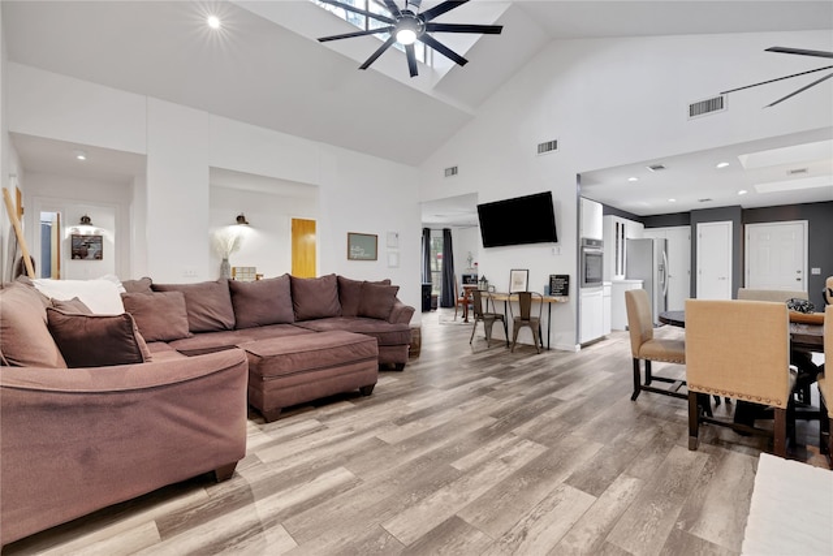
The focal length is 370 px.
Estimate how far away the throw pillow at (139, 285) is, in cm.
350.2
